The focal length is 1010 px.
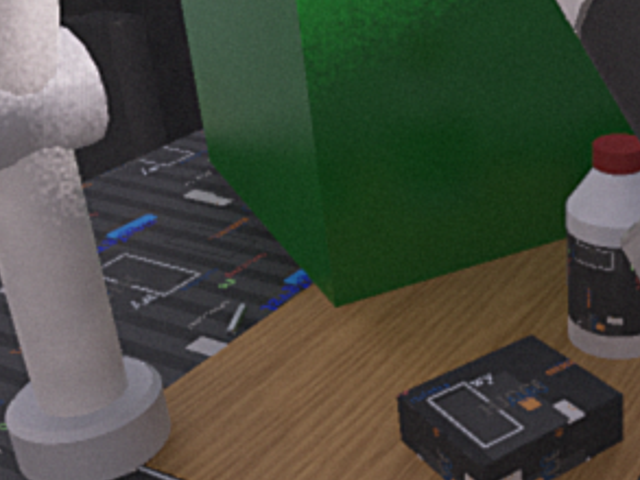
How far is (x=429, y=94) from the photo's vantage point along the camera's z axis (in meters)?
0.632

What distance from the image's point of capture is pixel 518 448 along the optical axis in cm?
46.7

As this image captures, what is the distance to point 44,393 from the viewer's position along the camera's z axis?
21.04 inches

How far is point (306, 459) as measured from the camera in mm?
534

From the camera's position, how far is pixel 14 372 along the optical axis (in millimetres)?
652

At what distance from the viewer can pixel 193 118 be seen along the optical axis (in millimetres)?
2431

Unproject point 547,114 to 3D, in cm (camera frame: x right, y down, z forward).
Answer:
(15.2, -8.5, 66.8)

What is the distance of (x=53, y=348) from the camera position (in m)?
0.519

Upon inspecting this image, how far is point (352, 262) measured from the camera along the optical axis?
0.659 meters

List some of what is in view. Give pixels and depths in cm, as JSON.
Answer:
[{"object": "bottle", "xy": [599, 260], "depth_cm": 54.7}, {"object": "box", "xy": [510, 422], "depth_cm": 48.5}]

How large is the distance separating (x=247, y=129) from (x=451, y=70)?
0.622 feet

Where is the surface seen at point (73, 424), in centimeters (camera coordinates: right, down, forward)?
(-11.5, 8.9, 53.0)
